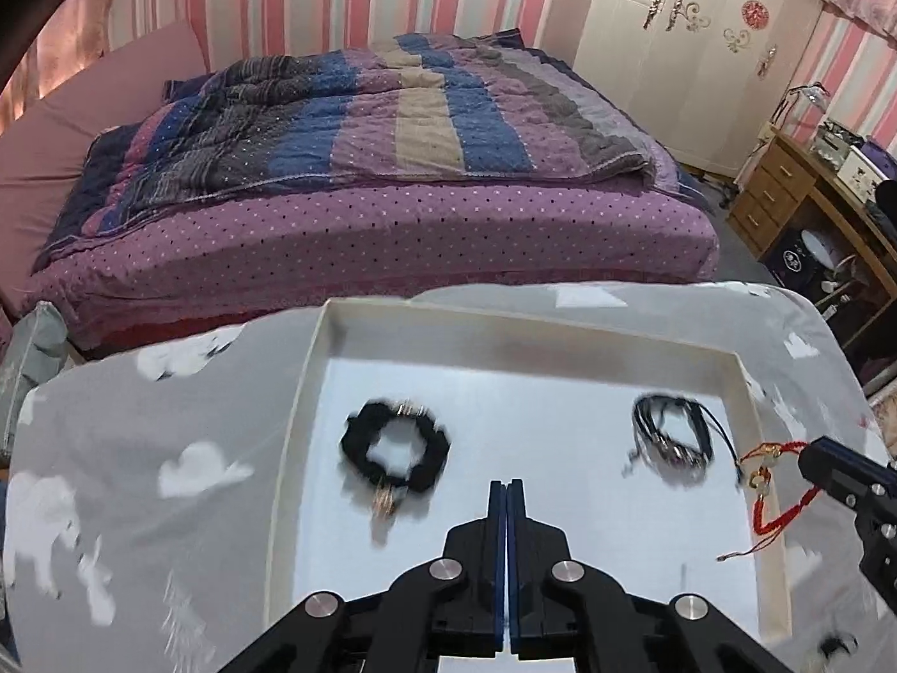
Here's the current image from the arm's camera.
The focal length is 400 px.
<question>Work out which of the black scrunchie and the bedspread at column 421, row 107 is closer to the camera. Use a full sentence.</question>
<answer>Weighing the black scrunchie against the bedspread at column 421, row 107 for camera distance, the nearer is the black scrunchie.</answer>
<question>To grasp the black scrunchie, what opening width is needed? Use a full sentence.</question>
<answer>Side to side, the width of the black scrunchie is about 63 mm.</answer>
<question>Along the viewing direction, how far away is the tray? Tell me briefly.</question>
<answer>The scene depth at the tray is 275 mm.</answer>
